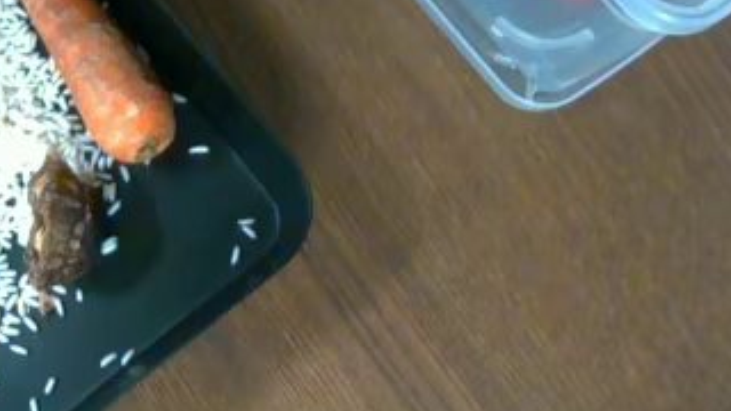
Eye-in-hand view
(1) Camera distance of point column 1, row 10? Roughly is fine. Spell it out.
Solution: twenty-eight centimetres
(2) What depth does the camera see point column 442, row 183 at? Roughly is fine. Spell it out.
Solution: thirty centimetres
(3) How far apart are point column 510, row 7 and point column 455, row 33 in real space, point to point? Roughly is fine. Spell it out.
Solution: two centimetres
